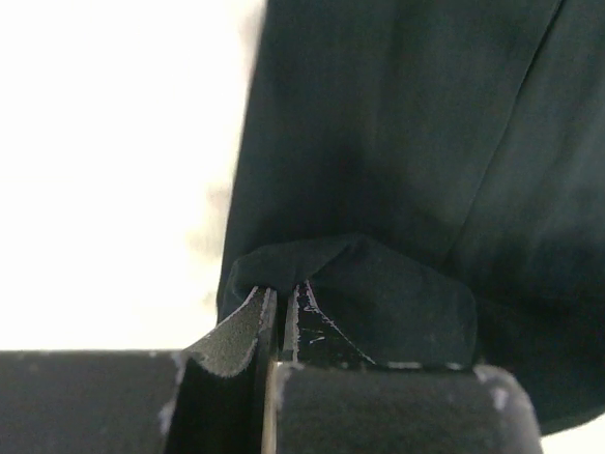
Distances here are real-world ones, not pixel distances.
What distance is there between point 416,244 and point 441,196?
0.086ft

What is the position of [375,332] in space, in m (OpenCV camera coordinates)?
(0.032, 0.045, 0.174)

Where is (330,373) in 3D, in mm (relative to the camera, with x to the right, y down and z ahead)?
(2, 12, 33)

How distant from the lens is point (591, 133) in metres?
0.177

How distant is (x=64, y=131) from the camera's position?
14.3cm

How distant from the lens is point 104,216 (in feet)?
0.542

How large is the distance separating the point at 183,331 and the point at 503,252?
0.171 m

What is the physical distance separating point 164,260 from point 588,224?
0.214m

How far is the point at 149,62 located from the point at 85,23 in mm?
21

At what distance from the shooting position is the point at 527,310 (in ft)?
0.745

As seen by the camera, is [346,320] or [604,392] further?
[604,392]

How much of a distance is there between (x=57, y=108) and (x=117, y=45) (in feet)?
0.102

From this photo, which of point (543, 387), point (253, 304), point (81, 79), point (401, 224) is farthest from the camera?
point (543, 387)

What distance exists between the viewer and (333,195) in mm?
170

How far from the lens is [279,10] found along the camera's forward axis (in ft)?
0.423

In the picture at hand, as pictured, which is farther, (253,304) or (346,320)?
(346,320)

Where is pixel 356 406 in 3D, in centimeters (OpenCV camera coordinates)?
(0.4, 1.4, 3.1)

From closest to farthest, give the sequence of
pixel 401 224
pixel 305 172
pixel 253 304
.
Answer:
pixel 253 304 → pixel 305 172 → pixel 401 224

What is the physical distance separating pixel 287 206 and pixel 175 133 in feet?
0.168

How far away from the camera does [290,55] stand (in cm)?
13.7

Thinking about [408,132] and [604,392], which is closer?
[408,132]

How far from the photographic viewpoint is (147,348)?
0.214 m

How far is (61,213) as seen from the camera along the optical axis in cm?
16.1
